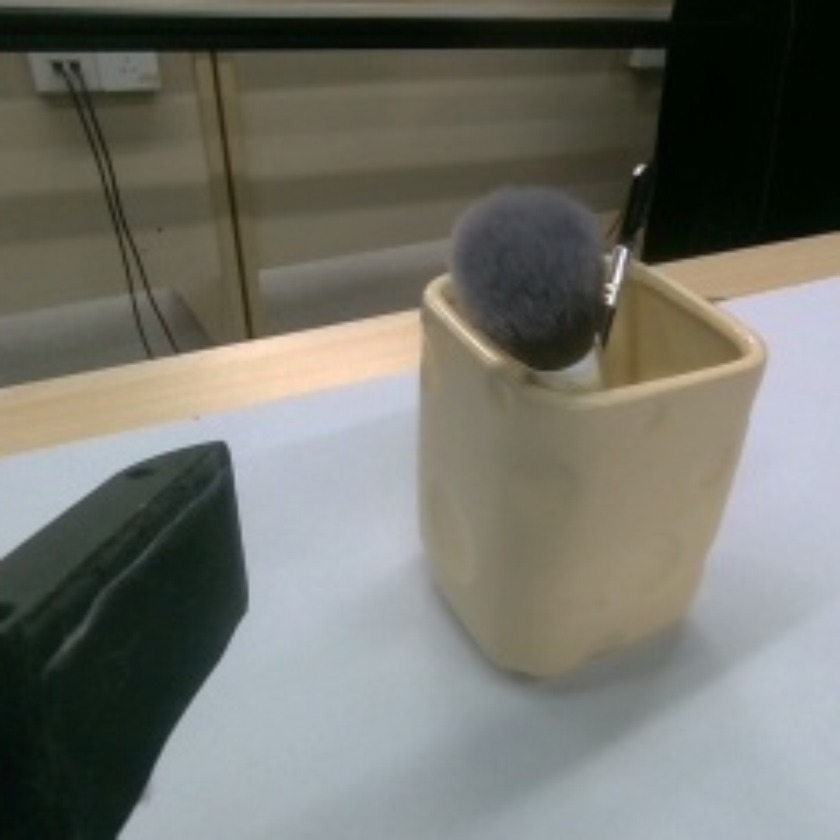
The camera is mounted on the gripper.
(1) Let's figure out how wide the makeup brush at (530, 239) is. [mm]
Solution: approx. 30 mm
